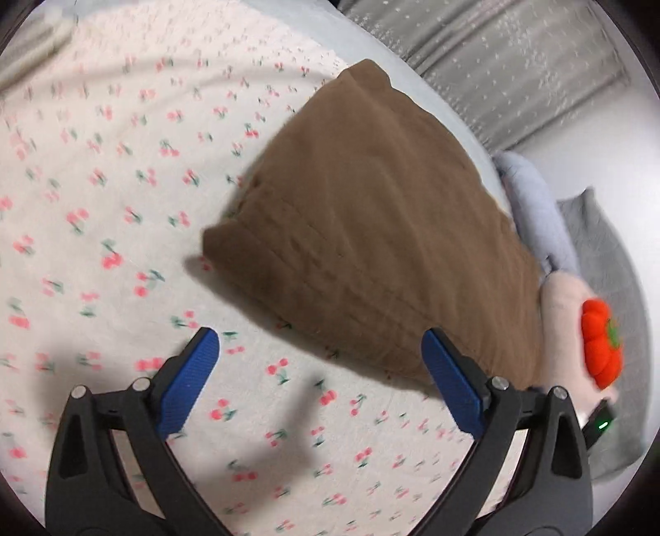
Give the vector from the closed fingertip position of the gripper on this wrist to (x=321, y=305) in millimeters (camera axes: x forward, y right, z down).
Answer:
(1, 2, -12)

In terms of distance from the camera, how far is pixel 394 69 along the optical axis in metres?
0.66

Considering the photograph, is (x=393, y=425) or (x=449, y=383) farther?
(x=393, y=425)

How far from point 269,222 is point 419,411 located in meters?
0.19

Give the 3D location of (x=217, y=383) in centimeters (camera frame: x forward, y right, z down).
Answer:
(11.0, -5.0, 6.1)

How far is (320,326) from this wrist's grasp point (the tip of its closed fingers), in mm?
6

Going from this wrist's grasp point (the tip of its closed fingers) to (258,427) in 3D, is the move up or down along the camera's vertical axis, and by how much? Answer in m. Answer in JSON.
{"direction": "down", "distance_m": 0.052}

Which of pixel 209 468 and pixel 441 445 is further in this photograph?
pixel 441 445

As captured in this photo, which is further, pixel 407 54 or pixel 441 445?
pixel 407 54

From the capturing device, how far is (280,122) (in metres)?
0.21

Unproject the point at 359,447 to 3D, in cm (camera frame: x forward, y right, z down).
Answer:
(13.4, 2.8, 12.3)

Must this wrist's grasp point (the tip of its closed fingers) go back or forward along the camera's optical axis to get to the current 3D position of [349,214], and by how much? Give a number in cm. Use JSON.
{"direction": "forward", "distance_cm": 2.5}

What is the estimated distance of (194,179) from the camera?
145 mm

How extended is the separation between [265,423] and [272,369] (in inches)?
1.23

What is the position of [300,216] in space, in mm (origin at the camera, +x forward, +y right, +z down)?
(132, -9, -24)

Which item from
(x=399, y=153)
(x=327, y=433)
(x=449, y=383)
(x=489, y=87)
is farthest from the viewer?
(x=489, y=87)

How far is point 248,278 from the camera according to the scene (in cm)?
12.6

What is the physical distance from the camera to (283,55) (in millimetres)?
280

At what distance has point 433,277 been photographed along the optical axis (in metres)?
0.17

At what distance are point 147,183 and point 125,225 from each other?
3.2cm

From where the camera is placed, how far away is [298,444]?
11.7 centimetres

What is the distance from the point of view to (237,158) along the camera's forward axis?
0.557 feet

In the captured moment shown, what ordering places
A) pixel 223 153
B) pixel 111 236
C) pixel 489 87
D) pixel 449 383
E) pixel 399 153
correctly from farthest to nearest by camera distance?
pixel 489 87 > pixel 399 153 > pixel 223 153 > pixel 111 236 > pixel 449 383

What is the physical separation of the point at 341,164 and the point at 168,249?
0.13 m

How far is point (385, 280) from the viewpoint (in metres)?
0.15

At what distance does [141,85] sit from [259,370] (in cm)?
24.5

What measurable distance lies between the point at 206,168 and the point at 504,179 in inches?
52.58
